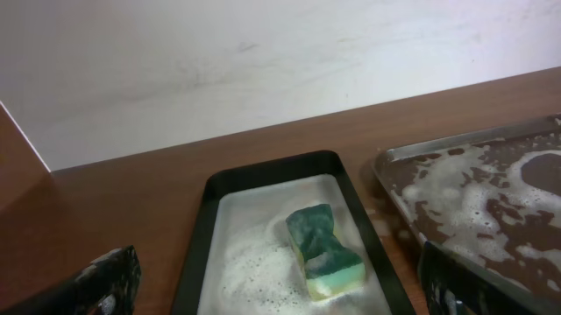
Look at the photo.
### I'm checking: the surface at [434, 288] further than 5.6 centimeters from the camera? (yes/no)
Yes.

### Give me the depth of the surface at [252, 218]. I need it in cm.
Approx. 37.0 centimeters.

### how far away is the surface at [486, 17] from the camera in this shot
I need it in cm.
Approx. 54.3 centimeters.

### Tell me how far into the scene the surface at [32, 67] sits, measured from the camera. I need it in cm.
Approx. 55.0 centimeters.

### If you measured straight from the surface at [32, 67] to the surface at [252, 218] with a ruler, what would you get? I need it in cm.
Approx. 54.5 centimeters.

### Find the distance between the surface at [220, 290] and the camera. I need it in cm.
Approx. 28.4 centimeters.

